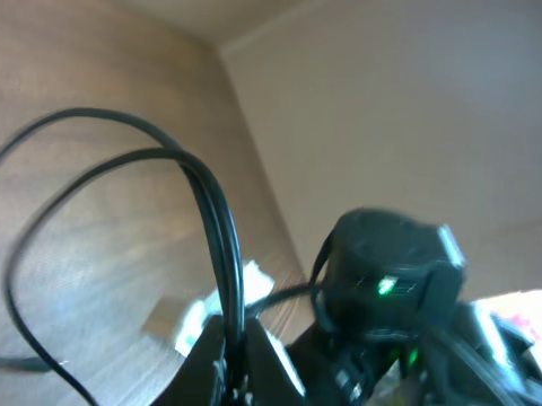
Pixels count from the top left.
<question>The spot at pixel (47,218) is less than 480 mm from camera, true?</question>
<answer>yep</answer>
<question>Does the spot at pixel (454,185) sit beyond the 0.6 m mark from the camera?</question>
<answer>yep</answer>
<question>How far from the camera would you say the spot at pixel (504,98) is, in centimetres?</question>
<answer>78.2</answer>
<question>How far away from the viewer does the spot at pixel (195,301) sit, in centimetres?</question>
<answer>17.8</answer>
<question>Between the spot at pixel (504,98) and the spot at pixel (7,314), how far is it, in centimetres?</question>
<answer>90.2</answer>
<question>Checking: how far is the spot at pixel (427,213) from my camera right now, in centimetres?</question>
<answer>85.2</answer>
